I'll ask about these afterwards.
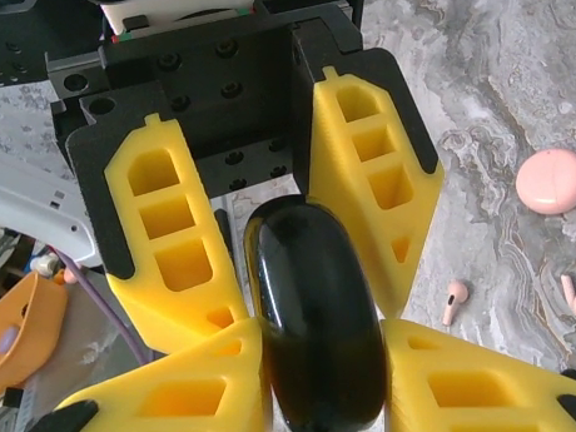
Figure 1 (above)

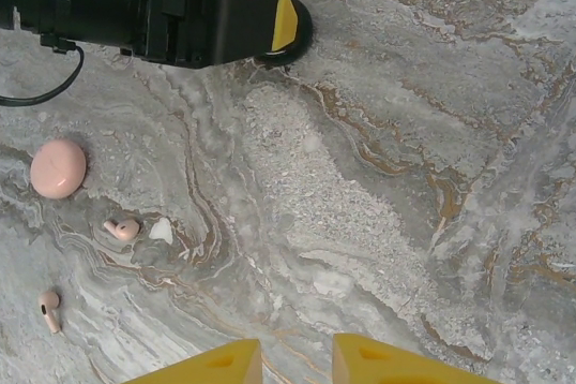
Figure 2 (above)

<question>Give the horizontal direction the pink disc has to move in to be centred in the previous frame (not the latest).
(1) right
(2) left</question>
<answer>2</answer>
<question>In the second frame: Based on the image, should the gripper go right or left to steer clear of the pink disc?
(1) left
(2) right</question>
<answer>2</answer>
